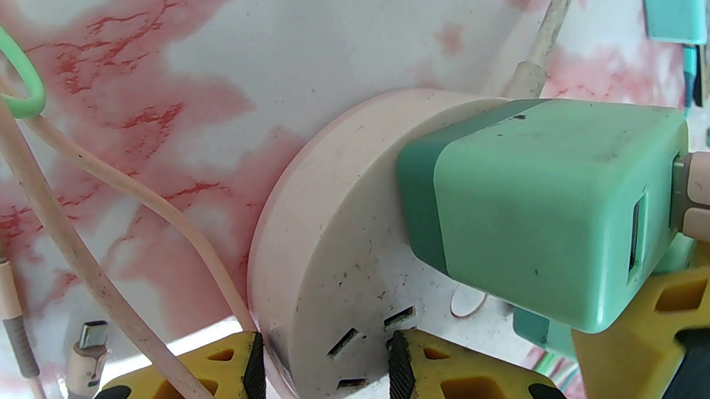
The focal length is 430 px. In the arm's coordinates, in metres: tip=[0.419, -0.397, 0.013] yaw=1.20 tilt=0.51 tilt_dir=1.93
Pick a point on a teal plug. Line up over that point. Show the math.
Teal plug: at (540, 202)
Spot straight below the gripper: (302, 335)
Offset right in the image ~ 0.016 m
Offset up in the image ~ 0.043 m
Image right, in the arm's axes = (cos(yaw), sin(yaw)) = (cos(1.20), sin(1.20)) = (0.362, 0.932)
Image up, in the arm's axes = (-sin(yaw), cos(yaw)) = (-0.932, 0.362)
Move = offset right * image right + offset up * image up = 0.016 * (0.362, 0.932) + 0.043 * (-0.932, 0.362) = (-0.034, 0.030) m
New position = tip + move = (0.419, -0.397) + (-0.034, 0.030) = (0.385, -0.367) m
Length of the move = sqrt((-0.034)**2 + 0.030**2) = 0.045 m
Lined up already (within 0.02 m)? 0.045 >= 0.02, so no
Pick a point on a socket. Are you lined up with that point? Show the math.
Socket: at (335, 277)
Spot straight below the gripper: (302, 335)
Offset right in the image ~ 0.002 m
Offset up in the image ~ 0.020 m
Image right, in the arm's axes = (cos(yaw), sin(yaw)) = (cos(1.20), sin(1.20)) = (0.362, 0.932)
Image up, in the arm's axes = (-sin(yaw), cos(yaw)) = (-0.932, 0.362)
Move = offset right * image right + offset up * image up = 0.002 * (0.362, 0.932) + 0.020 * (-0.932, 0.362) = (-0.018, 0.009) m
New position = tip + move = (0.419, -0.397) + (-0.018, 0.009) = (0.401, -0.388) m
Length of the move = sqrt((-0.018)**2 + 0.009**2) = 0.02012 m
Lined up (within 0.02 m)? 0.02012 >= 0.02, so no
